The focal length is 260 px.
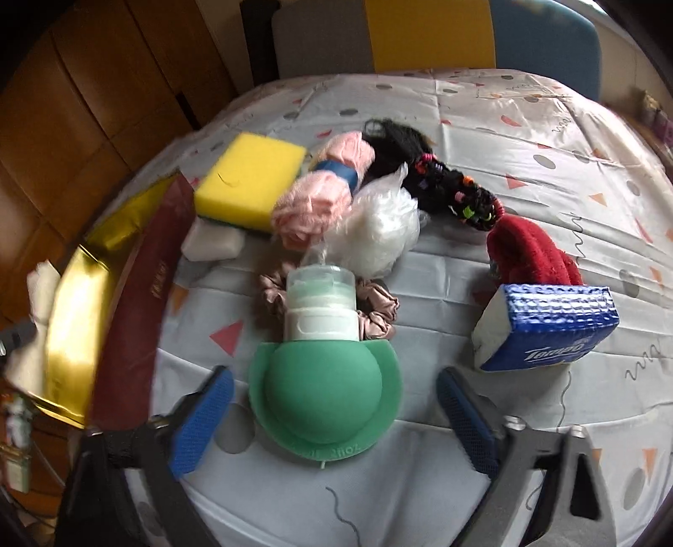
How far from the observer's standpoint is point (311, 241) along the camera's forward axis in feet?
0.50

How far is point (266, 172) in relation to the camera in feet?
0.62

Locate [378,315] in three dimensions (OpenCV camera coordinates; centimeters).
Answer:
(2.3, 1.1, 13.4)

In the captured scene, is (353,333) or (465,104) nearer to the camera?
(353,333)

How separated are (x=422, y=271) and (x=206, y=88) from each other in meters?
1.41

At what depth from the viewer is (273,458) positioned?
117 millimetres

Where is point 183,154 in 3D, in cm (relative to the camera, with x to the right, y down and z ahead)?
(-33.6, -30.9, 44.0)

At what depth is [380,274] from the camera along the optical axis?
0.451 feet

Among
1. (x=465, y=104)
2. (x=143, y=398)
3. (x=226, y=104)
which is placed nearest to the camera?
(x=143, y=398)

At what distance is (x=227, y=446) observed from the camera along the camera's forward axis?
123mm

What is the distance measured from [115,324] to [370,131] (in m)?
0.27

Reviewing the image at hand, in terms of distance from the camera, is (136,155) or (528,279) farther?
(136,155)

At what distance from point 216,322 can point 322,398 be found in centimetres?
10.7

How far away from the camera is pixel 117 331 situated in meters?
0.13

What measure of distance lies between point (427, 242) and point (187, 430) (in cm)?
17.4

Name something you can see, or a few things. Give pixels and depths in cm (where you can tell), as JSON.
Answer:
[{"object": "brown satin scrunchie", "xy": [374, 311], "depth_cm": 13.5}, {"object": "blue band", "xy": [338, 172]}, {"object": "white sponge", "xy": [215, 244], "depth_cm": 19.0}, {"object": "green silicone bottle", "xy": [324, 396], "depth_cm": 10.0}, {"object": "yellow sponge", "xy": [253, 176], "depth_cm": 18.3}, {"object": "blue Tempo tissue pack", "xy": [547, 326], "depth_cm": 7.8}]

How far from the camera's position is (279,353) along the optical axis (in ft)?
0.37

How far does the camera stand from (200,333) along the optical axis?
0.17 m
